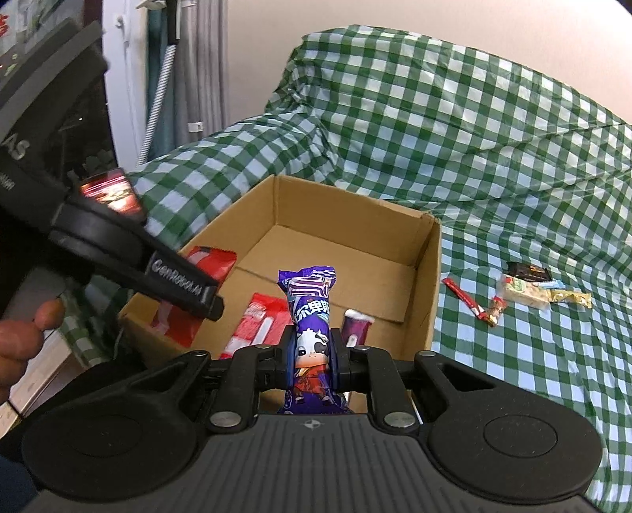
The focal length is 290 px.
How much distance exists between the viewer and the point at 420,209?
63.9 cm

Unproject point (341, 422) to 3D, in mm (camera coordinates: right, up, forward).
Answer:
(6, -34, 57)

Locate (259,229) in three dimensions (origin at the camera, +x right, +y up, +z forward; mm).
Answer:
(-89, 57, 480)

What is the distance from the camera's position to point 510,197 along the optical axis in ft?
1.849

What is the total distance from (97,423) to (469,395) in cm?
8.8

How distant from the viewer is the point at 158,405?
5.7 centimetres

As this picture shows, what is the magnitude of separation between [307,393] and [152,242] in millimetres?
85

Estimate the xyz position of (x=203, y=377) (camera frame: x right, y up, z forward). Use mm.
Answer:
(-33, -34, 80)

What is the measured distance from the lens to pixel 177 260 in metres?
0.123

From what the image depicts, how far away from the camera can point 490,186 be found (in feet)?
1.871

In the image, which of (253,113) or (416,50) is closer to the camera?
(416,50)

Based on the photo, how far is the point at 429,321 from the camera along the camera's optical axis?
0.865 feet

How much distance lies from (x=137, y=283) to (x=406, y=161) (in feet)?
2.169

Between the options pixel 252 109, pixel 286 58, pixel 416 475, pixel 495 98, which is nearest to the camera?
pixel 416 475

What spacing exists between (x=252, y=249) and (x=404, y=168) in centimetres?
41.6

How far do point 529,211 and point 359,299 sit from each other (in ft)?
1.645

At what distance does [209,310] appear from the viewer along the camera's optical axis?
0.147 m

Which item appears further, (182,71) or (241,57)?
(241,57)

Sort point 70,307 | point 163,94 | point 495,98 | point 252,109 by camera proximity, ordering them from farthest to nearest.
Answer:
point 252,109 → point 163,94 → point 495,98 → point 70,307

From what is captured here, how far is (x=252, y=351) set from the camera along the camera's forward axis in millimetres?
94

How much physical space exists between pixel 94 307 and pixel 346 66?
71.3cm

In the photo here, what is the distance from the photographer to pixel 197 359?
0.277 feet

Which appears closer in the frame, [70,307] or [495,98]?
[70,307]
